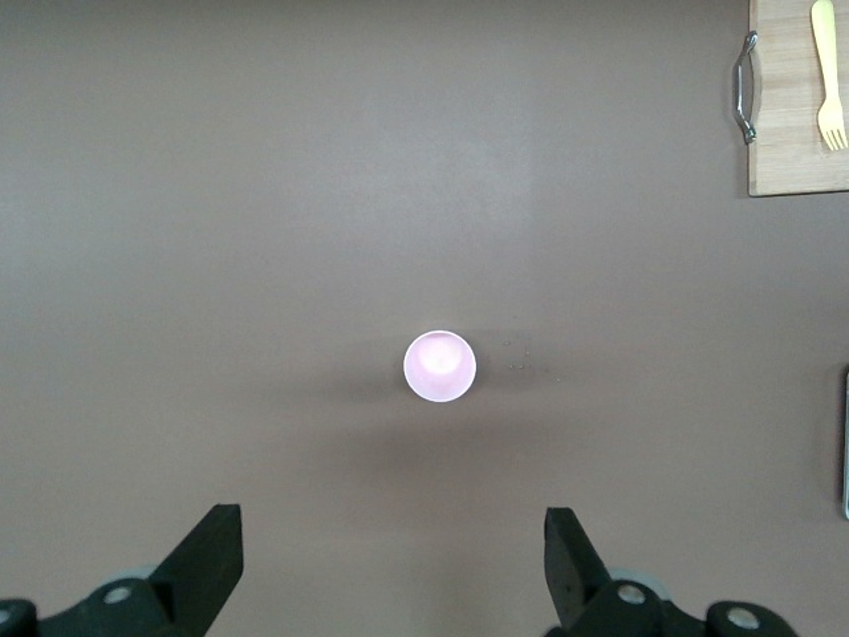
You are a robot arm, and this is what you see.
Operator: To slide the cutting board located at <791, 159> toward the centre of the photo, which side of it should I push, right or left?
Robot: right
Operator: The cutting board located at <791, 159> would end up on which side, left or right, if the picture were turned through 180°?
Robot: left
